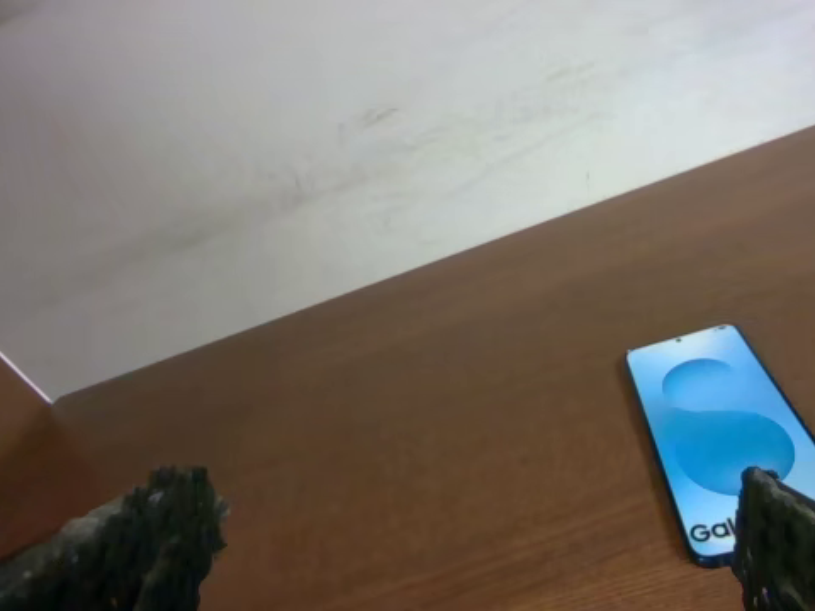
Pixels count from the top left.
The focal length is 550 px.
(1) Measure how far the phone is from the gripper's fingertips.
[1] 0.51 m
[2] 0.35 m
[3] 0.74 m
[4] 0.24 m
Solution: 4
